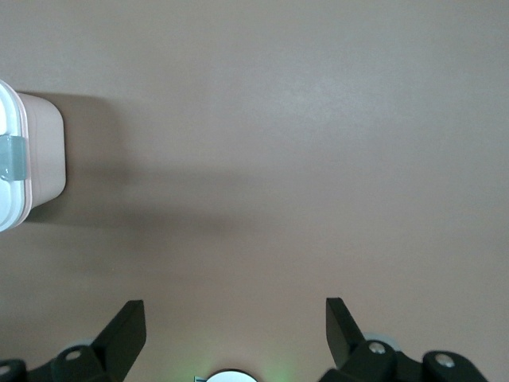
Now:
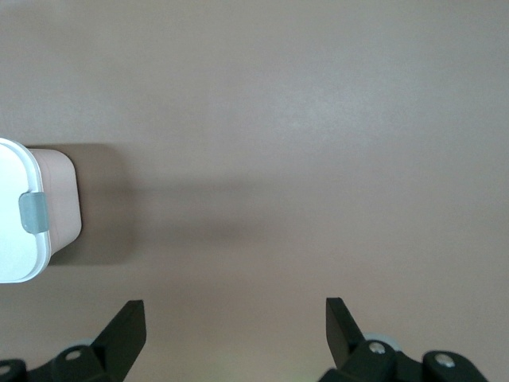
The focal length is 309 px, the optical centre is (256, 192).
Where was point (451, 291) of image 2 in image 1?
[434, 283]
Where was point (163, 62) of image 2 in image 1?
[168, 17]
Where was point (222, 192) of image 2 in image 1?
[217, 162]
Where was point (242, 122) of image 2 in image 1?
[246, 90]
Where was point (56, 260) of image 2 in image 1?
[35, 217]
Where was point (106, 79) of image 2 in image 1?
[106, 28]
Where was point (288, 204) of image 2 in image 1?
[284, 180]
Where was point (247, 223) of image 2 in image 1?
[240, 196]
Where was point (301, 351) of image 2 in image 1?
[281, 330]
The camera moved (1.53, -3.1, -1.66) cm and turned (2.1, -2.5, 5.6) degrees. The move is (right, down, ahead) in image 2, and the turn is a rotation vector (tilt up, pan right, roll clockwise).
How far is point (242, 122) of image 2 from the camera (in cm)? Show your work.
Same point in image 1: (246, 90)
Lens distortion: small
Without the rotation = (246, 90) rotated by (-2.1, 2.5, -5.6) degrees = (250, 103)
Disparity in y = 103 - 122 = -19 px
Pixels from centre = 103 - 192 = -89 px
Depth = (focal length × move down - pixels from centre × move ahead) / disparity = (309 × (-3.1) - (-89) × (-1.66)) / (-19) = (-957.9 - 147.74) / (-19) = -1105.64 / (-19) = 58.2 cm
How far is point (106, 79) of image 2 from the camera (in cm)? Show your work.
Same point in image 1: (106, 28)
Lens distortion: small
Without the rotation = (106, 28) rotated by (-2.1, 2.5, -5.6) degrees = (111, 59)
Disparity in y = 59 - 79 = -20 px
Pixels from centre = 59 - 192 = -133 px
Depth = (focal length × move down - pixels from centre × move ahead) / disparity = (309 × (-3.1) - (-133) × (-1.66)) / (-20) = (-957.9 - 220.78) / (-20) = -1178.68 / (-20) = 58.9 cm
